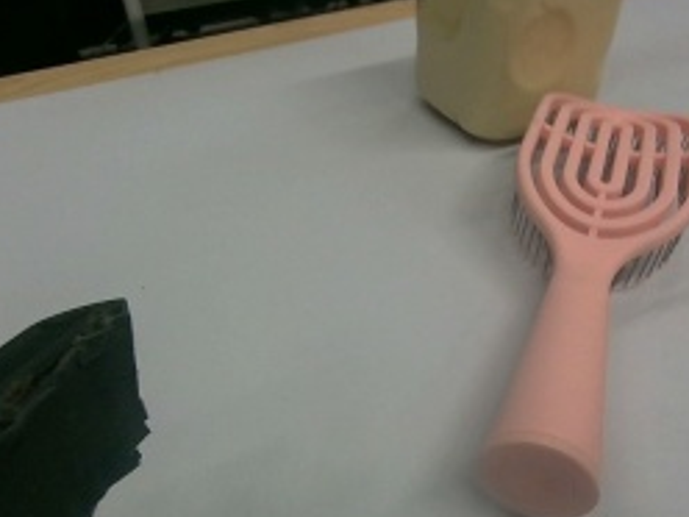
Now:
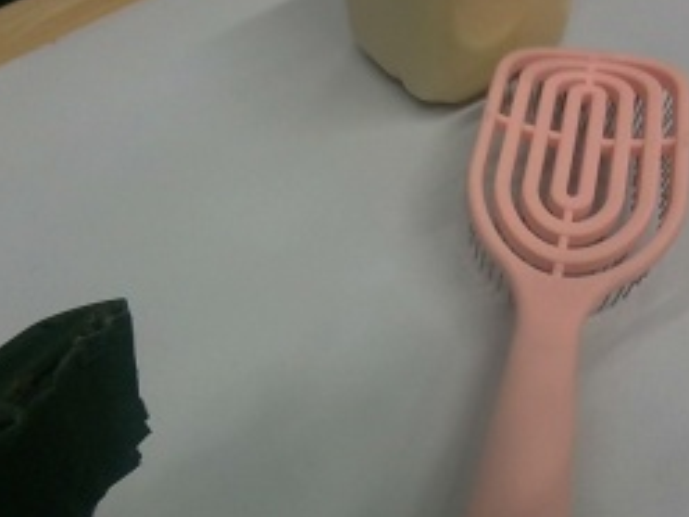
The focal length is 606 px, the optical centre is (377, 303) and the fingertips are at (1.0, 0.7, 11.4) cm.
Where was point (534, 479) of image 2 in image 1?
[571, 373]
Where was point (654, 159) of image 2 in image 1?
[675, 165]
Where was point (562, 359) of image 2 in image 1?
[597, 292]
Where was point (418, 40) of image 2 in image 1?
[479, 75]
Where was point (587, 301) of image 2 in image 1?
[618, 256]
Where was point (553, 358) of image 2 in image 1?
[588, 290]
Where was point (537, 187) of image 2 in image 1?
[576, 176]
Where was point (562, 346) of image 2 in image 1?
[596, 284]
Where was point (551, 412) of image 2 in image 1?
[588, 322]
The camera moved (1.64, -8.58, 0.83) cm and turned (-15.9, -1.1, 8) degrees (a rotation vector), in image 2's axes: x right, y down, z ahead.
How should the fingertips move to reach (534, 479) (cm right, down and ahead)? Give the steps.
Match in image 1: (571, 373)
Lens distortion: small
With the camera's turn undone = (571, 373) rotated by (15.9, 1.1, -8) degrees = (583, 175)
Disparity in y = 175 − 479 = -304 px
Pixels from centre = 175 − 303 = -128 px
Depth = (focal length × move down − pixels from centre × move ahead) ÷ disparity = (606 × (-8.58) − (-128) × 0.83) ÷ (-304) = (-5199.48 − (-106.24)) ÷ (-304) = -5093.24 ÷ (-304) = 16.8 cm
Right of the camera = (x − centre x) × depth ÷ focal length = (534 − 377) × 16.8 ÷ 606 = 4.4 cm
Down from the camera = (y − centre y) × depth ÷ focal length = (479 − 303) × 16.8 ÷ 606 = 4.9 cm
From the fingertips = (right, down, depth) − fingertips = (4.4, 4.9, 16.8) − (1.0, 0.7, 11.4) = (3.4, 4.2, 5.4) cm
If I closed now, would that point be between the fingertips? no
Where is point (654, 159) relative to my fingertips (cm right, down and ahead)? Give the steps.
Match in image 1: (675, 165)
Lens distortion: small
With the camera's turn undone = (675, 165) rotated by (15.9, 1.1, -8) degrees = (690, -80)
Disparity in y = -80 − 159 = -239 px
Pixels from centre = -80 − 303 = -383 px
Depth = (focal length × move down − pixels from centre × move ahead) ÷ disparity = (606 × (-8.58) − (-383) × 0.83) ÷ (-239) = (-5199.48 − (-317.89)) ÷ (-239) = -4881.59 ÷ (-239) = 20.4 cm
Right of the camera = (x − centre x) × depth ÷ focal length = (654 − 377) × 20.4 ÷ 606 = 9.3 cm
Down from the camera = (y − centre y) × depth ÷ focal length = (159 − 303) × 20.4 ÷ 606 = -4.8 cm
From the fingertips = (right, down, depth) − fingertips = (9.3, -4.8, 20.4) − (1.0, 0.7, 11.4) = (8.3, -5.5, 9.0) cm
If I closed now, would that point be between the fingertips? no
